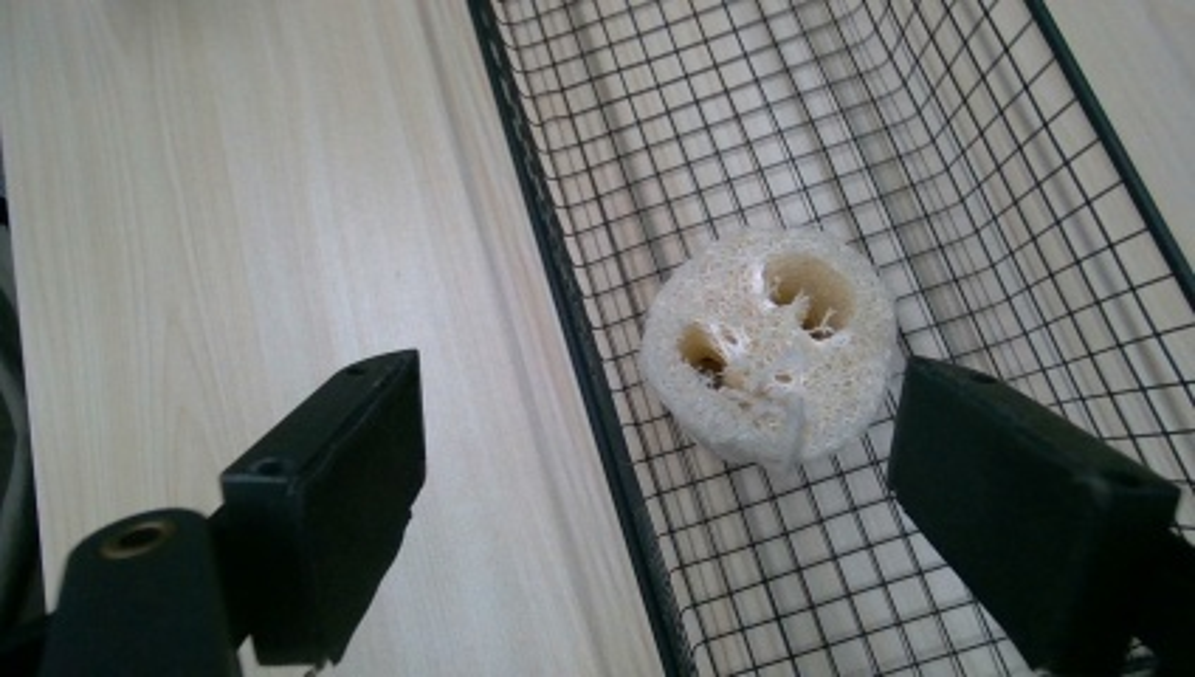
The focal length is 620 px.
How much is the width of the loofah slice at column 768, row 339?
6.1 centimetres

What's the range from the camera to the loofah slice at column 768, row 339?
15.1 centimetres

